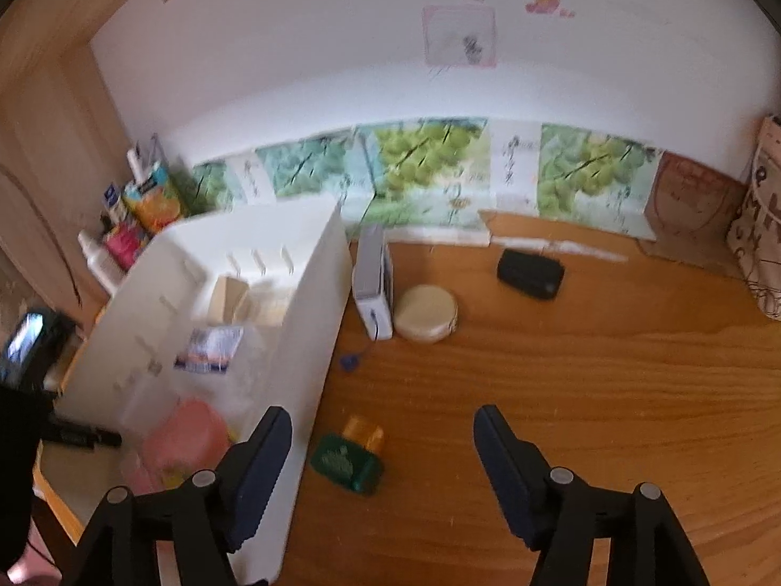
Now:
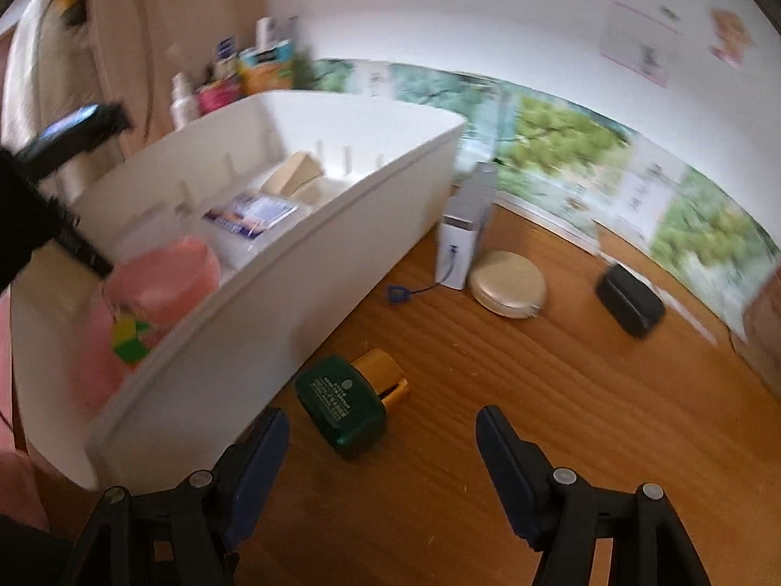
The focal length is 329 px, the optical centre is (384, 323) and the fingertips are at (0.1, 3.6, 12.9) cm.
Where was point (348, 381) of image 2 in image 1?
[343, 446]
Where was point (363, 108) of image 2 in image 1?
[253, 216]
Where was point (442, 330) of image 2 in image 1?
[392, 374]
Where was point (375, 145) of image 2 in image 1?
[278, 241]
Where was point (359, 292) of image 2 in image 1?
[322, 373]
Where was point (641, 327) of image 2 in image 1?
[546, 292]
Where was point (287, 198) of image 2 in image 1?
[231, 322]
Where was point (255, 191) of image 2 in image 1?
[202, 325]
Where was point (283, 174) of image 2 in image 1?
[218, 303]
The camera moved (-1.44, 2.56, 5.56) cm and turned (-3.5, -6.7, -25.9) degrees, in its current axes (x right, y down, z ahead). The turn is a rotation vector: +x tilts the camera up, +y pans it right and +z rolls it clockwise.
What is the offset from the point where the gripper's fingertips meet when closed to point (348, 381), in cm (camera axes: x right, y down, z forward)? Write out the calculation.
Same point in image 1: (343, 446)
Lens distortion: too large to triangulate
Depth ≈ 13.4 cm
Right of the camera = (x - centre x) * depth / focal length = (348 - 384) * 13.4 / 329 = -1.5 cm
Down from the camera = (y - centre y) * depth / focal length = (381 - 323) * 13.4 / 329 = 2.4 cm
From the fingertips = (right, down, depth) - fingertips = (-1.5, 2.4, 13.4) - (0.1, 3.6, 12.9) = (-1.6, -1.2, 0.5) cm
Between the fingers? maybe
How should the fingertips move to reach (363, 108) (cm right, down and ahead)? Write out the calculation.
Same point in image 1: (253, 216)
Lens distortion: too large to triangulate
Depth ≈ 24.3 cm
Right of the camera ≈ -1.8 cm
Down from the camera ≈ -18.9 cm
From the fingertips = (right, down, depth) - fingertips = (-1.8, -18.9, 24.3) - (0.1, 3.6, 12.9) = (-1.9, -22.5, 11.4) cm
Between the fingers? no
